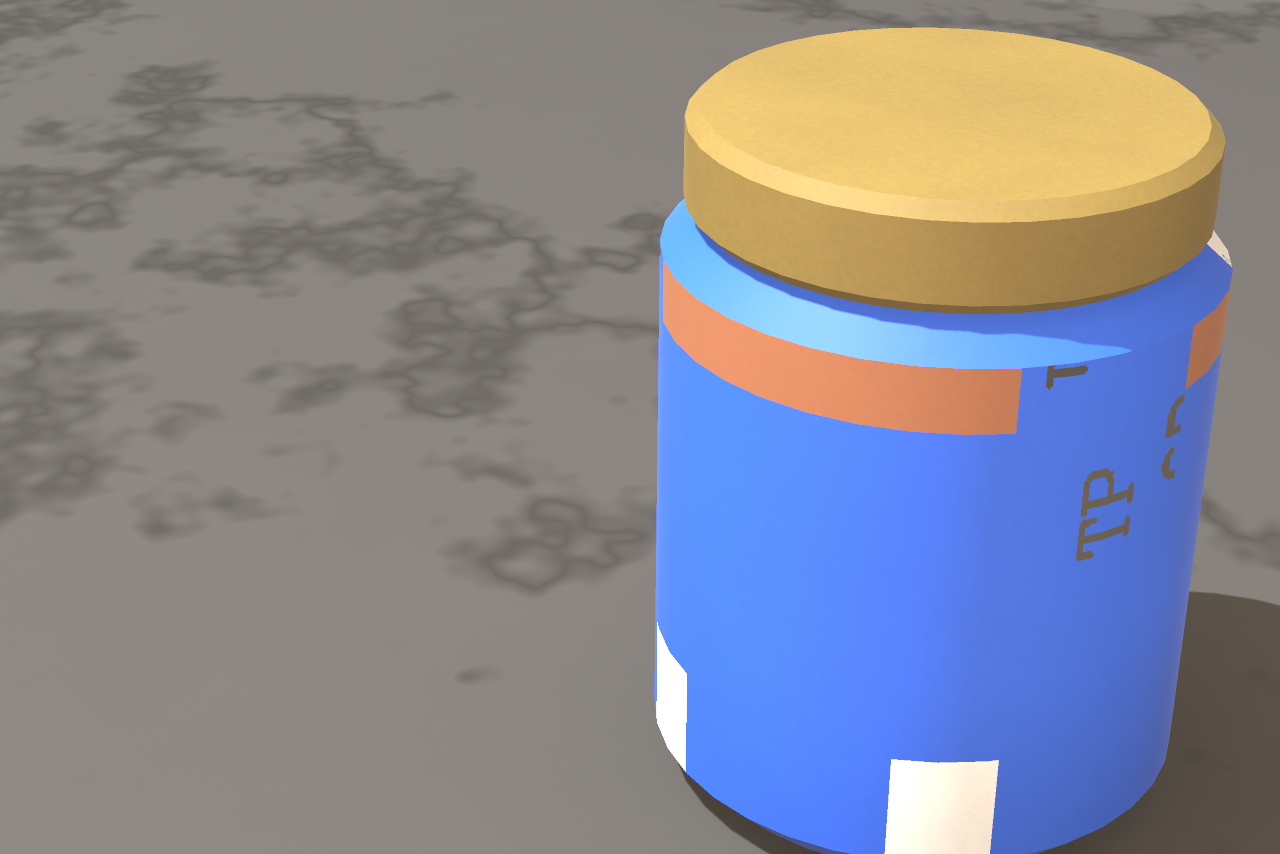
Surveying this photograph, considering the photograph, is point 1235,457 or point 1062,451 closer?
point 1062,451

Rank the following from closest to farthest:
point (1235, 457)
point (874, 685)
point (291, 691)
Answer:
point (874, 685), point (291, 691), point (1235, 457)

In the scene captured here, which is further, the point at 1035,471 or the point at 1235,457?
the point at 1235,457

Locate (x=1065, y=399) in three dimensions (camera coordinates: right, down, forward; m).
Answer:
(0.053, -0.003, 0.289)

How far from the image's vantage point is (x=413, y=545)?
0.407 m

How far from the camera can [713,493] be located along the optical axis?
311 millimetres

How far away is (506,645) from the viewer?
37.8 centimetres

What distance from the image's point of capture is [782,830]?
325 millimetres

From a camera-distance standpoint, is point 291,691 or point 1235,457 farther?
point 1235,457

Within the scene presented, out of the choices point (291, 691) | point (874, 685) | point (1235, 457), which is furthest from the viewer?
point (1235, 457)

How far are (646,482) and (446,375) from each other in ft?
0.194

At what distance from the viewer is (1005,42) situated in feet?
1.095

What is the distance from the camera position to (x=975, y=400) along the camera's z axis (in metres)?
0.287

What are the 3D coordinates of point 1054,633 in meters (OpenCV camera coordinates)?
(0.054, 0.027, 0.305)

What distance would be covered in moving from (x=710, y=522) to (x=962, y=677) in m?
0.039

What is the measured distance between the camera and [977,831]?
0.317 metres

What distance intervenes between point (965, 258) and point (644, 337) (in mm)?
205

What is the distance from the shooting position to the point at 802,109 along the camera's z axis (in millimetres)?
308

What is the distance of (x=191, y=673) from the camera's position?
37.1cm

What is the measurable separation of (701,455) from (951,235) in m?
0.051

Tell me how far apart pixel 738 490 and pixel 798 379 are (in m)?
0.021

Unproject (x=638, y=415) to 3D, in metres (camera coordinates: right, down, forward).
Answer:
(0.000, -0.002, 0.451)

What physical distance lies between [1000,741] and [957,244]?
7.1 centimetres
